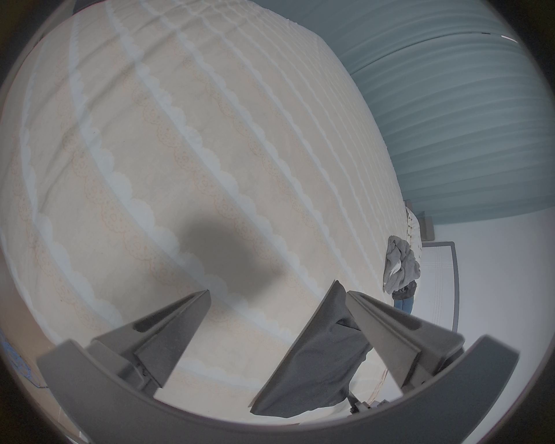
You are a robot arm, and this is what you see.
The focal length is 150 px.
**Question:** Give an estimate of the distance between point (214, 204) and point (346, 139). [centimetres] No need to be exact. Digits only.
**Answer:** 37

**Question:** what's the real distance point (299, 196) to point (204, 120)
[centimetres] No need to be exact. Digits only.
**Answer:** 15

**Question:** Distance of point (214, 204) from the lens? [centimetres] No need to be exact. Digits only.
**Answer:** 13

